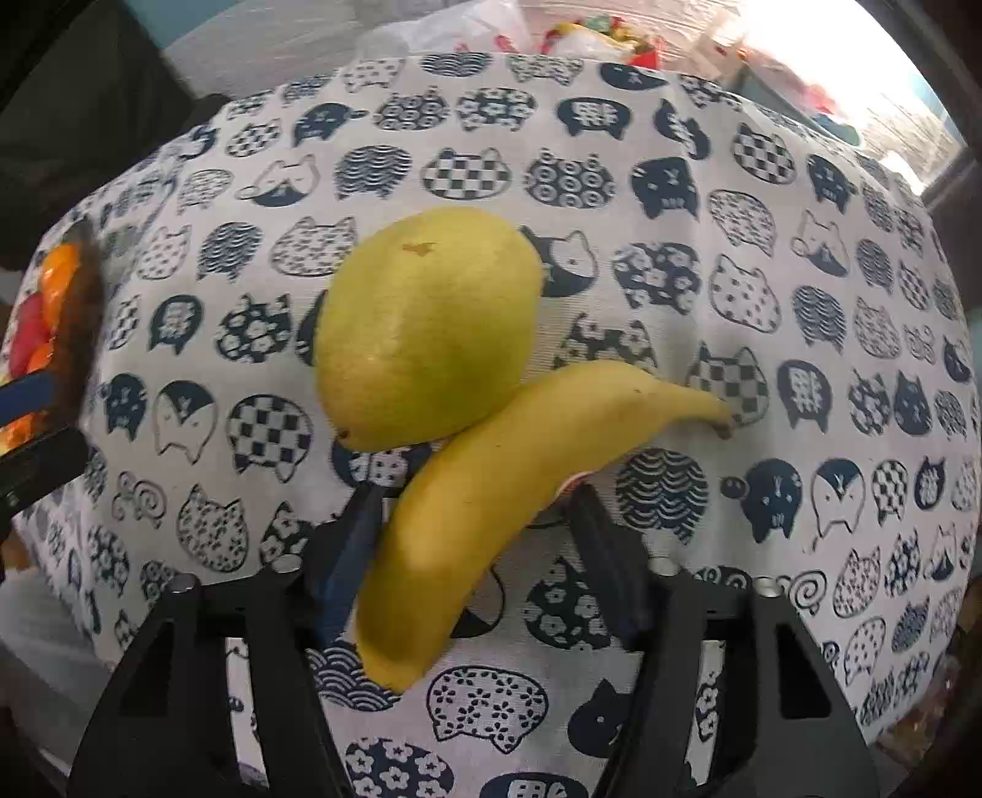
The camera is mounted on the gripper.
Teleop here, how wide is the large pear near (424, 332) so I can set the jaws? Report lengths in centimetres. 6.2 cm
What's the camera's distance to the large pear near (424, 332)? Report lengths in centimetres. 8.5 cm
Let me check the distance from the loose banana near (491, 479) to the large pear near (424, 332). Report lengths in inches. 1.7 in
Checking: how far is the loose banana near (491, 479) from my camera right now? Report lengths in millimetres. 102 mm
